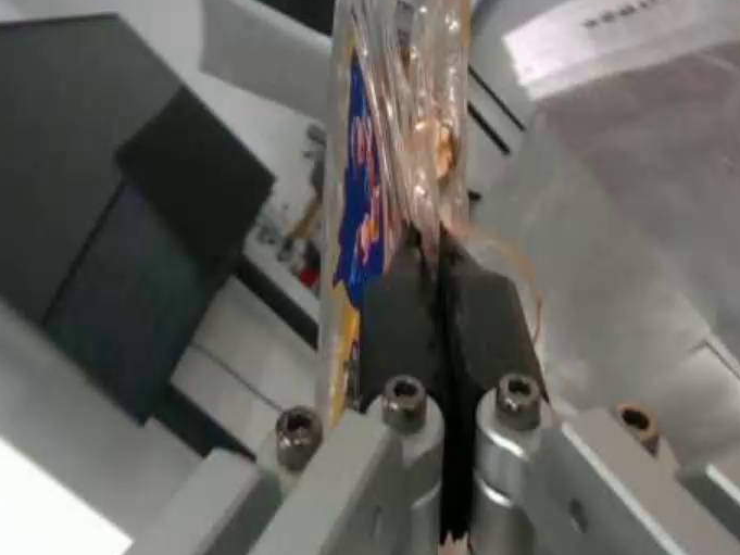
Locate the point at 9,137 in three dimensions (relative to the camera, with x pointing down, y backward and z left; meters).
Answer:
(-0.169, -0.851, 0.577)

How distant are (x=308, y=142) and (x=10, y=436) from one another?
7.161 feet

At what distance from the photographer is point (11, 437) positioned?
81.8cm

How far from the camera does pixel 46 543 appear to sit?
0.86 metres

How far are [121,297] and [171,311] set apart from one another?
9.1 centimetres

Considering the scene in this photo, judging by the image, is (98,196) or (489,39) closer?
(98,196)

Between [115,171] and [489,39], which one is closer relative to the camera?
[115,171]

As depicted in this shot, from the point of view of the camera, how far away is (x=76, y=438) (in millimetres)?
889

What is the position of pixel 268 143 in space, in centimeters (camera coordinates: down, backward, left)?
(-54.6, -287.7, 54.6)

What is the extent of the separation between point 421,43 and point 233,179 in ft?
4.21

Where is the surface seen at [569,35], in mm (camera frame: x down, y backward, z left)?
(-91, -258, -100)

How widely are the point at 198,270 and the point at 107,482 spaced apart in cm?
32.3

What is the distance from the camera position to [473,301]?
0.393 ft

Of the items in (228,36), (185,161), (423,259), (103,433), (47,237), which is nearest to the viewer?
(423,259)

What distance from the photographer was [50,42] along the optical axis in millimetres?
1084

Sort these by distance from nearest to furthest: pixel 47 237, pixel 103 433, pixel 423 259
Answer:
pixel 423 259
pixel 47 237
pixel 103 433

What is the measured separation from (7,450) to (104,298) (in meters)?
0.22

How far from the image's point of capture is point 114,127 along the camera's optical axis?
1096mm

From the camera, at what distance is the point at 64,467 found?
2.783ft

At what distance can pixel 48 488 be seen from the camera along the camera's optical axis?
82.8 centimetres

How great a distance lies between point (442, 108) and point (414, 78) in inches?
0.42

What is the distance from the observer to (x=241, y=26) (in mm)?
1460

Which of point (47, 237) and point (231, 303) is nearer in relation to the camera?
point (47, 237)
